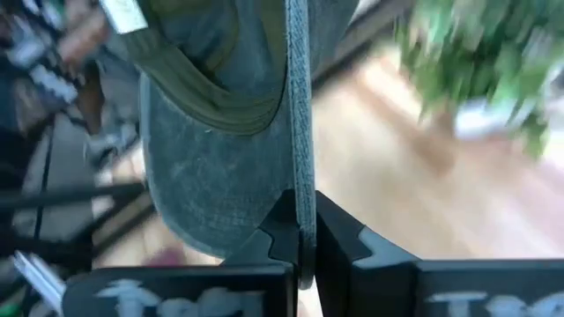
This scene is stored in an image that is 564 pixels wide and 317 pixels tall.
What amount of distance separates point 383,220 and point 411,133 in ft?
0.361

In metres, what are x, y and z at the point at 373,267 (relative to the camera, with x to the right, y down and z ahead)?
(0.018, 0.021, 0.055)

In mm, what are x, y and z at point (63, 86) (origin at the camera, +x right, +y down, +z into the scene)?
(-1025, -334, 1345)

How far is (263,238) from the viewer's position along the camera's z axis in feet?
0.221

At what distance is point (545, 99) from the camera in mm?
231

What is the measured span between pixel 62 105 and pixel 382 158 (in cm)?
164.2

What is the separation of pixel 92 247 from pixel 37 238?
0.273 feet

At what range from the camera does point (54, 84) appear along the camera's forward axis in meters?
1.327

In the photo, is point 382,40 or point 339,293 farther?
point 382,40

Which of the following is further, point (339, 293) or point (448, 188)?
point (448, 188)

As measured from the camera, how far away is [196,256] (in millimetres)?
399

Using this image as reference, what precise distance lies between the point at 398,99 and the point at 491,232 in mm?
184

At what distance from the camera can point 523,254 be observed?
244mm

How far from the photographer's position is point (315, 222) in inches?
3.24

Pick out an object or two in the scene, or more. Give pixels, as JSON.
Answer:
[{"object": "olive band", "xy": [211, 97]}]

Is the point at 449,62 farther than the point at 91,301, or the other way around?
the point at 449,62

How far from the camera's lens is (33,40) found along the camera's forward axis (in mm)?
1242

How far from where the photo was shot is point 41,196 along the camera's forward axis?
376mm
